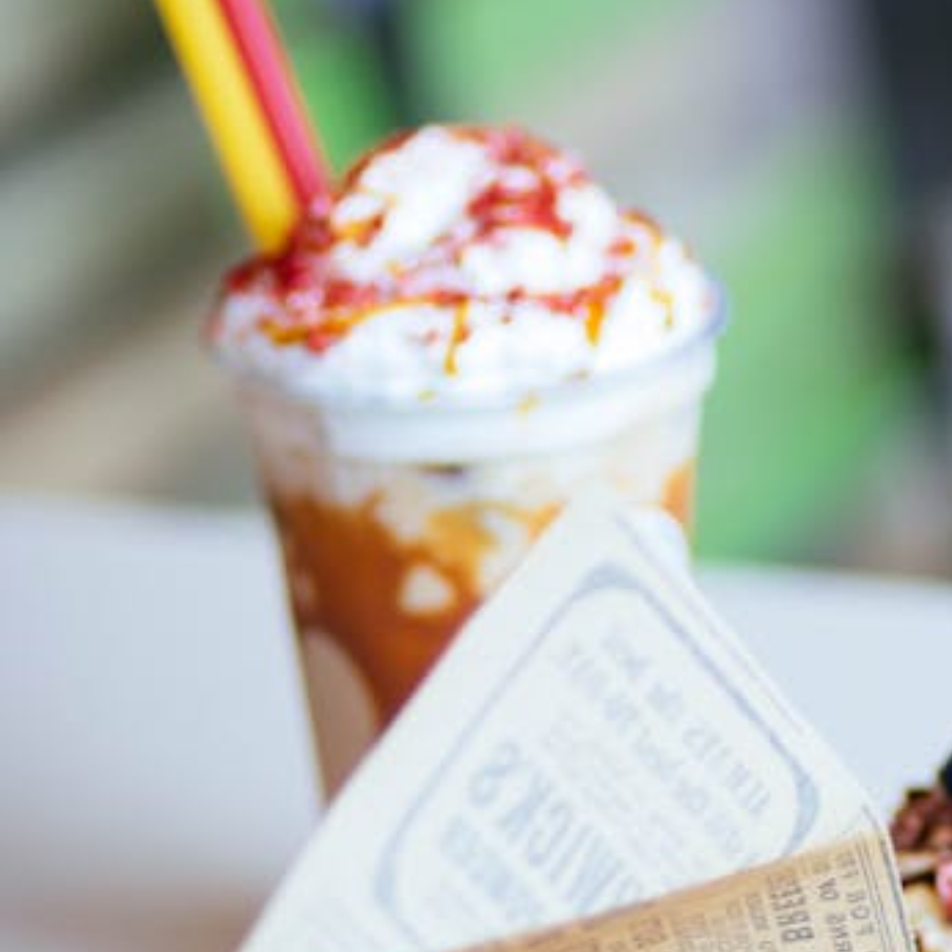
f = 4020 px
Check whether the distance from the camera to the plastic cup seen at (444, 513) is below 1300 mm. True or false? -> True
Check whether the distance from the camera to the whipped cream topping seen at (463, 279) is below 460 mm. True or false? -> False
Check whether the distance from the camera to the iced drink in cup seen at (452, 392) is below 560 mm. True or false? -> False
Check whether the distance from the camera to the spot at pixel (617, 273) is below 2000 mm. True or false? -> True
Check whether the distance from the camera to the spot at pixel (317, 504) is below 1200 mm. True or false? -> True
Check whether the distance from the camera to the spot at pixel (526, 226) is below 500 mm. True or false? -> False
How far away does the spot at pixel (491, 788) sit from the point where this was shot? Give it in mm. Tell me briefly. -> 622 mm or so.
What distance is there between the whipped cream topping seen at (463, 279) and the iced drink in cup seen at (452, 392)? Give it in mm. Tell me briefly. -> Roughly 26 mm in a straight line.
